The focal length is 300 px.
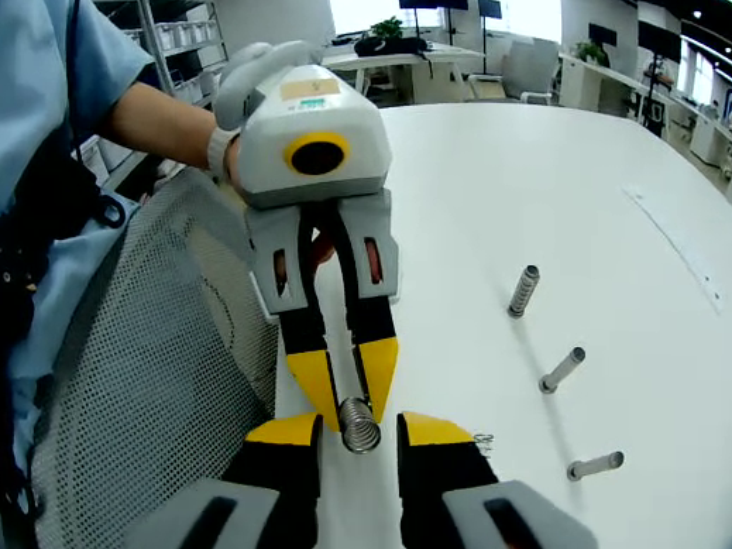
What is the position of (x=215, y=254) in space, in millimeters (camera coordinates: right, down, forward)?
(-165, -22, 297)

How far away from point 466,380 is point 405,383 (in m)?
0.05

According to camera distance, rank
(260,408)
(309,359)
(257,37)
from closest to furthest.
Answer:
(309,359) < (260,408) < (257,37)

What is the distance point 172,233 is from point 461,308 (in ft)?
0.95

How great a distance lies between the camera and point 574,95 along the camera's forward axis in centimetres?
239.5

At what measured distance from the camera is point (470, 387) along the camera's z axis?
0.722ft

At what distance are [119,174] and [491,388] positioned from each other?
1.72 m

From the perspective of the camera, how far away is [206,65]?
2.36m

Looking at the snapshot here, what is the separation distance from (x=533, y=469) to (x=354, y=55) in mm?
2505

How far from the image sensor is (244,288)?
32.0 centimetres

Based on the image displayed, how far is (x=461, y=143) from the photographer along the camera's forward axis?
1.675ft

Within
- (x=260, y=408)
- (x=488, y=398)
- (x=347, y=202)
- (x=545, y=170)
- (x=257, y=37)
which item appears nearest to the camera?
(x=347, y=202)

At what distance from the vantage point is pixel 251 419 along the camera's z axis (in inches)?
10.11

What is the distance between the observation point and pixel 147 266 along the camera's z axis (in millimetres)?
212

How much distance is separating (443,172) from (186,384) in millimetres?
441

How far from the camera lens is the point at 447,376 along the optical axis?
0.755ft

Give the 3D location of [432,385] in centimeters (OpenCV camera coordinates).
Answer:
(5.4, 9.1, 22.7)

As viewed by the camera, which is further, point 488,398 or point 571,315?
point 571,315

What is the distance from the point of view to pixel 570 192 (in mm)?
378

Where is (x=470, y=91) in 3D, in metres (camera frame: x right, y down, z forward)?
(0.850, -1.485, 1.973)

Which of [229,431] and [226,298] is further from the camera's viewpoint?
[226,298]

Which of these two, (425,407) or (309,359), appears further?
(425,407)

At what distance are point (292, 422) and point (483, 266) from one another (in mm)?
267
